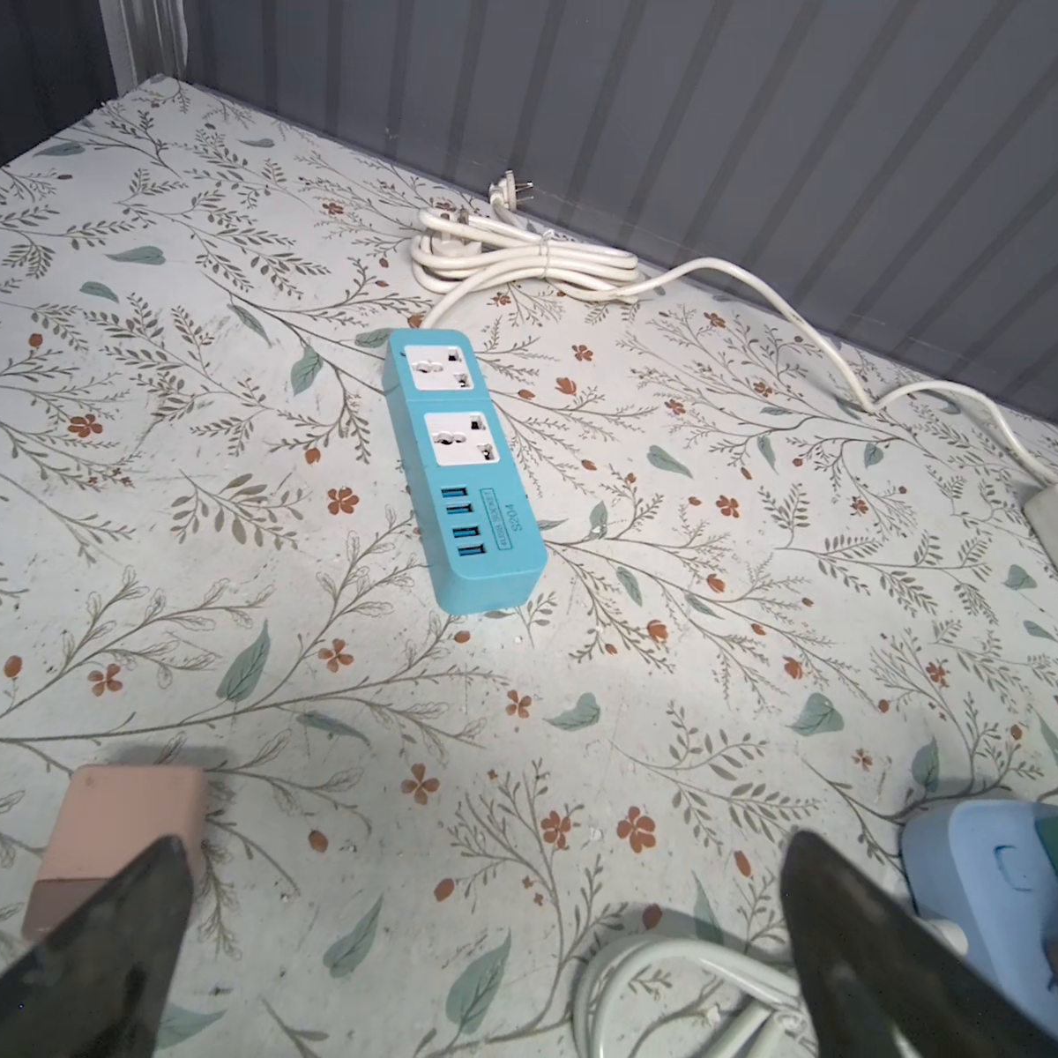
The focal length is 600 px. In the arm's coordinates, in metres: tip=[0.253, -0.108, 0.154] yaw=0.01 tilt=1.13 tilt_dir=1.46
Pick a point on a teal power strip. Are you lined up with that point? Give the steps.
Teal power strip: pixel (486, 553)
Going straight down, the gripper lands at: (377, 952)
Offset right in the image: about 0.031 m
Offset up in the image: about 0.141 m
Image right, in the arm's axes = (cos(yaw), sin(yaw)) = (cos(0.01), sin(0.01)) = (1.000, 0.010)
Image up, in the arm's axes = (-sin(yaw), cos(yaw)) = (-0.010, 1.000)
Move = offset right * image right + offset up * image up = 0.031 * (1.000, 0.010) + 0.141 * (-0.010, 1.000) = (0.030, 0.141) m
New position = tip + move = (0.253, -0.108) + (0.030, 0.141) = (0.283, 0.033) m
Length of the move = sqrt(0.030^2 + 0.141^2) = 0.144 m
Lined up (within 0.02 m)? 0.144 >= 0.02, so no
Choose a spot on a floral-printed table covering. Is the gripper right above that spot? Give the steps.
Floral-printed table covering: pixel (27, 531)
Going straight down, the gripper lands at: (377, 952)
Offset right in the image: about -0.165 m
Offset up in the image: about 0.141 m
Image right, in the arm's axes = (cos(yaw), sin(yaw)) = (cos(0.01), sin(0.01)) = (1.000, 0.010)
Image up, in the arm's axes = (-sin(yaw), cos(yaw)) = (-0.010, 1.000)
Move = offset right * image right + offset up * image up = -0.165 * (1.000, 0.010) + 0.141 * (-0.010, 1.000) = (-0.166, 0.139) m
New position = tip + move = (0.253, -0.108) + (-0.166, 0.139) = (0.087, 0.031) m
Length of the move = sqrt((-0.166)^2 + 0.139^2) = 0.217 m
Lined up (within 0.02 m)? 0.217 >= 0.02, so no
